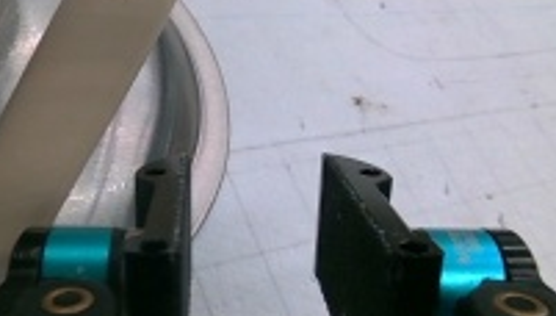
Q: In this picture, how far from the camera is point (x=181, y=29)?
Options: 9.0 cm | 18.6 cm
A: 18.6 cm
Q: How far off is point (x=106, y=250) from point (x=181, y=29)?
Options: 18.0 cm | 12.0 cm
A: 12.0 cm
Q: Estimate, in the real 3D scene, the distance from point (x=515, y=40) to point (x=385, y=311).
Options: 63.9 cm | 37.9 cm | 107.6 cm | 22.5 cm
A: 22.5 cm
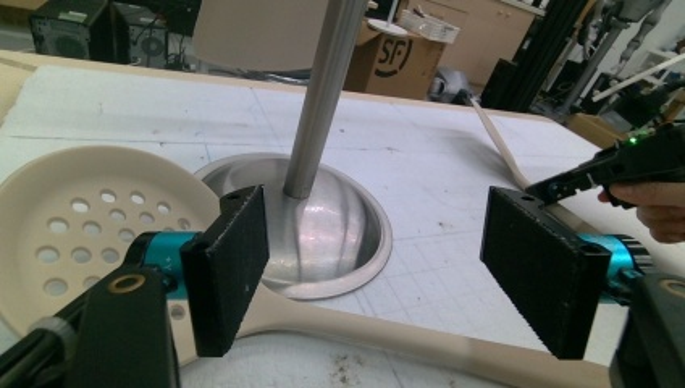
Q: In this picture, how far from the camera is point (x=285, y=253)?
Options: 21.1 cm | 57.7 cm | 34.9 cm
A: 21.1 cm
Q: How far off is point (x=554, y=146) from point (x=151, y=259)?
Options: 35.9 cm | 21.1 cm | 61.3 cm | 104.4 cm
A: 61.3 cm
Q: Estimate, in the real 3D scene, the distance from point (x=285, y=253) to point (x=369, y=175).
Options: 8.9 cm | 13.5 cm
A: 13.5 cm
